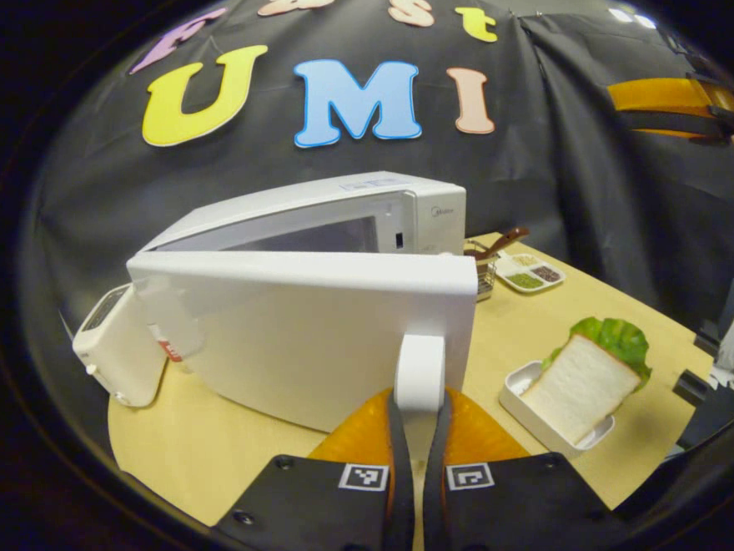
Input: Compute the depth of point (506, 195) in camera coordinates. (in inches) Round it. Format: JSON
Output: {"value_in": 32}
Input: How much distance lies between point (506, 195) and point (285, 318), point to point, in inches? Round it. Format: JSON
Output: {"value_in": 36}
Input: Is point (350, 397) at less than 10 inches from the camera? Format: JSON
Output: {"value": true}
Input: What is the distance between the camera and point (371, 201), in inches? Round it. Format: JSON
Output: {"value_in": 13}
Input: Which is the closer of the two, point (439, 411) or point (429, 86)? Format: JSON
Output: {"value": "point (439, 411)"}
